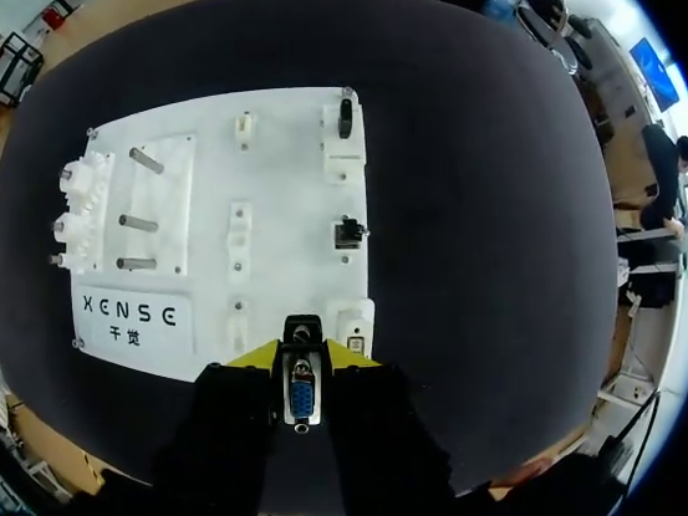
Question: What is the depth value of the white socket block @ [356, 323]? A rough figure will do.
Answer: Approximately 13 cm.

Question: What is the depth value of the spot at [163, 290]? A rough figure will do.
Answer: Approximately 18 cm.

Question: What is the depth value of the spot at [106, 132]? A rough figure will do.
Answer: Approximately 17 cm.

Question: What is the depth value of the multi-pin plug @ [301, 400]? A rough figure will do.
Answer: Approximately 8 cm.

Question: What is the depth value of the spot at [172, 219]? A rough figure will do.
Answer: Approximately 17 cm.

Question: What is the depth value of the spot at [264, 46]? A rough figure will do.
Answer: Approximately 20 cm.

